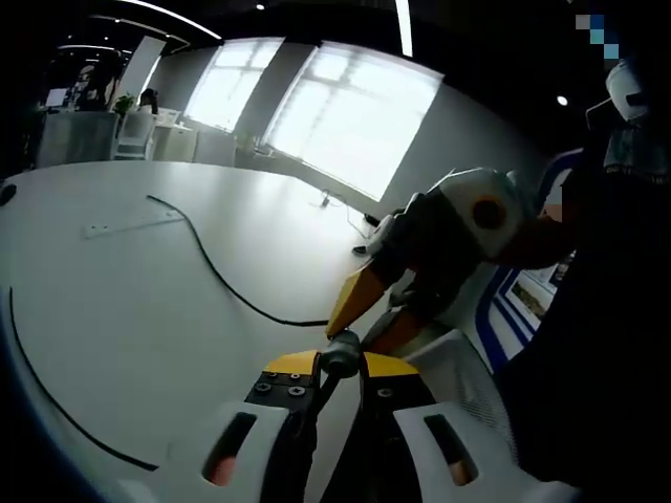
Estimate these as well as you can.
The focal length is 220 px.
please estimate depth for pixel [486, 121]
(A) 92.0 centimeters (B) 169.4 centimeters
(B)

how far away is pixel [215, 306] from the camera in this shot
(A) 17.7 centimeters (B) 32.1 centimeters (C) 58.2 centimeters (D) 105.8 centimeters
(B)

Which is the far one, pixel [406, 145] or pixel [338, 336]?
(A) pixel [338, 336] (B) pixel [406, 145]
(B)

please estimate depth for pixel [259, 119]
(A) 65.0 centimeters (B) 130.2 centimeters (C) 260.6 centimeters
(C)

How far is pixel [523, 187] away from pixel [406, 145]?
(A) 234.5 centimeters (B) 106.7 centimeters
(A)

